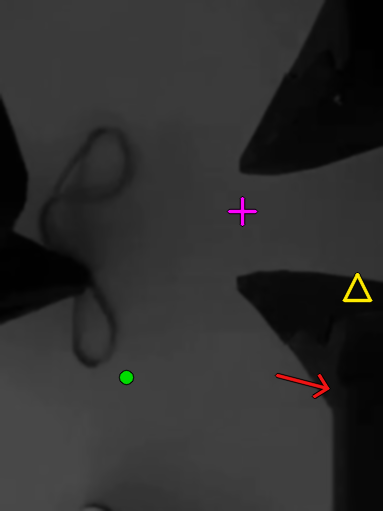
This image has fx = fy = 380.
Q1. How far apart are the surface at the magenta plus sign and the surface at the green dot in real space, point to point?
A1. Around 11 centimeters

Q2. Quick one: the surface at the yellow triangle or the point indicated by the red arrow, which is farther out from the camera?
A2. The surface at the yellow triangle

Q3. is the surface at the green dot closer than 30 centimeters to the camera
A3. Yes

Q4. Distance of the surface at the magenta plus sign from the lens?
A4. Around 16 centimeters

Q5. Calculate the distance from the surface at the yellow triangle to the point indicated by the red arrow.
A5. Around 3 centimeters

